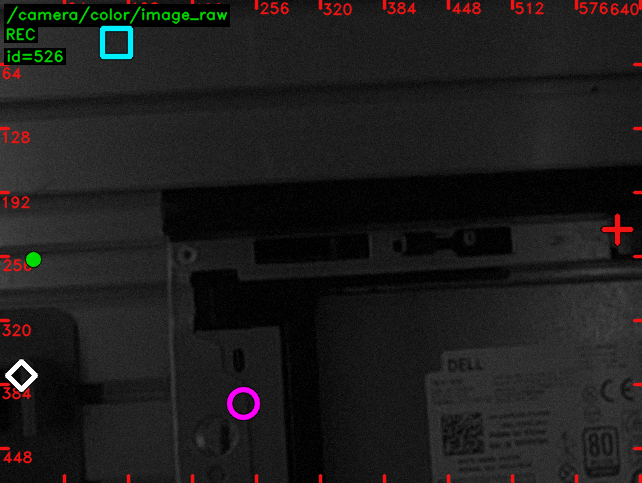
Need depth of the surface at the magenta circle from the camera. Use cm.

The surface at the magenta circle sits 20.4 centimeters from the camera.

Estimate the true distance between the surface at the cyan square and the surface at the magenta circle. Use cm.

A string stretched from the surface at the cyan square to the surface at the magenta circle would measure 22.6 centimeters.

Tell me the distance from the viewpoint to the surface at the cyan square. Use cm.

The surface at the cyan square has a depth from the camera of 38.5 centimeters.

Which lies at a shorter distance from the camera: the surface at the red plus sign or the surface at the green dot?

From the camera's viewpoint, the closer of the surface at the red plus sign and the surface at the green dot is the surface at the red plus sign.

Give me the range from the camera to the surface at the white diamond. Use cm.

From the lens, the surface at the white diamond is about 32.2 centimeters away.

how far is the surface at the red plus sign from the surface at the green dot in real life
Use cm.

In the real scene, the surface at the green dot and the surface at the red plus sign are separated by 23.6 centimeters, point to point.

